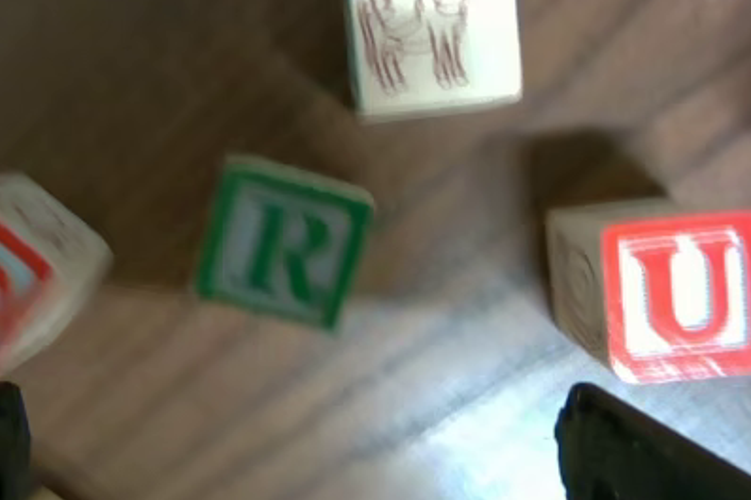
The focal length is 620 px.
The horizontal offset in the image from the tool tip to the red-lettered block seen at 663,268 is three inches right.
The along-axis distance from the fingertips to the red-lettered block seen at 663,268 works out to one inch.
